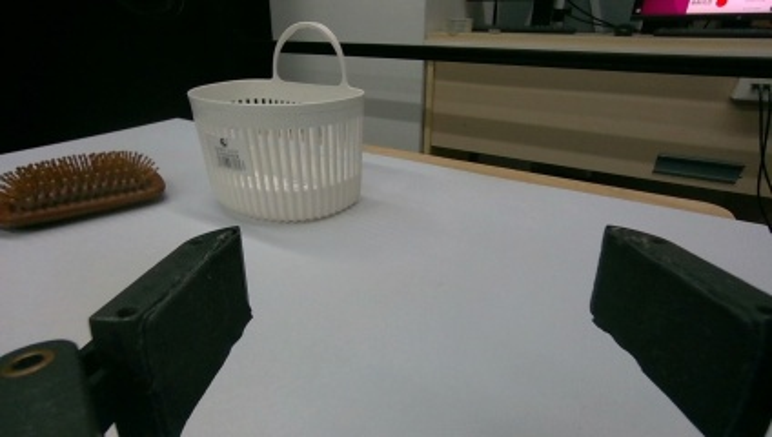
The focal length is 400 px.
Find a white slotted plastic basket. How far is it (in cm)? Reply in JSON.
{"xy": [281, 155], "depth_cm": 31.4}
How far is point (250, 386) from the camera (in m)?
0.19
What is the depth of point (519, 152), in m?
1.45
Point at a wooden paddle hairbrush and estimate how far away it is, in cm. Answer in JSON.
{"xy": [77, 184], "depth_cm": 35.0}
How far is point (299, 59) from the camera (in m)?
1.71
